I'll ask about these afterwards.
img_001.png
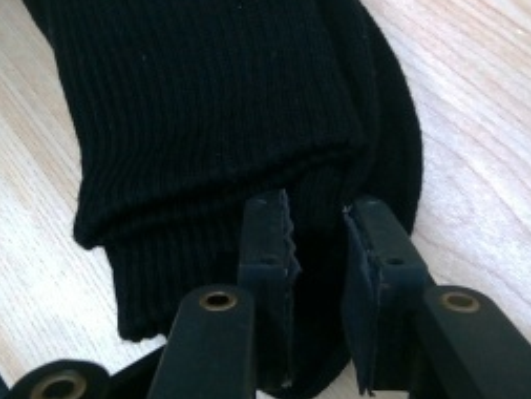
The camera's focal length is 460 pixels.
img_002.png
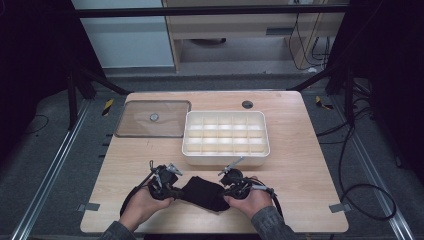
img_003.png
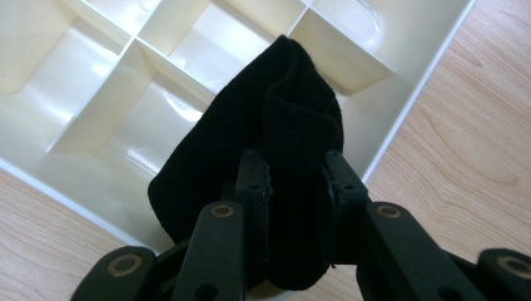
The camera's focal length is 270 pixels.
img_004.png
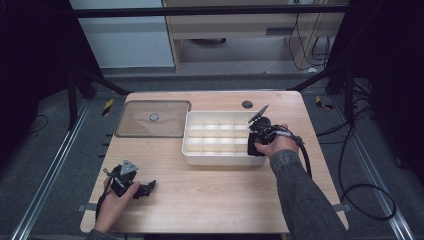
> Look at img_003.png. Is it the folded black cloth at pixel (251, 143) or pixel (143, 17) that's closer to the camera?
the folded black cloth at pixel (251, 143)
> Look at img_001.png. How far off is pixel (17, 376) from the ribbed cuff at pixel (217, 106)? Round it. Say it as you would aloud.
four inches
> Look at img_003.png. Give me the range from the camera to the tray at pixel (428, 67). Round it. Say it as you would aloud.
four inches
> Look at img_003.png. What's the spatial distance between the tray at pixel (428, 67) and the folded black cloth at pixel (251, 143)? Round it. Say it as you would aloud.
three inches
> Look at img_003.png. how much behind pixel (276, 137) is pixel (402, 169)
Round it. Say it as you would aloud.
four inches
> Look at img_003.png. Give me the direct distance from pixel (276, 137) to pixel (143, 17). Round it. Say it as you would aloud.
five inches
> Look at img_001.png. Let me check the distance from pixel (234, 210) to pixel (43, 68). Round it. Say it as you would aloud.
four inches
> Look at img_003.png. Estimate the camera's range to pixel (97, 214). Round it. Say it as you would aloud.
four inches
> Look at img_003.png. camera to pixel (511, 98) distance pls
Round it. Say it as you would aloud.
eight inches
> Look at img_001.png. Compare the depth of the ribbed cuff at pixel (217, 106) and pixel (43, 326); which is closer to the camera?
the ribbed cuff at pixel (217, 106)
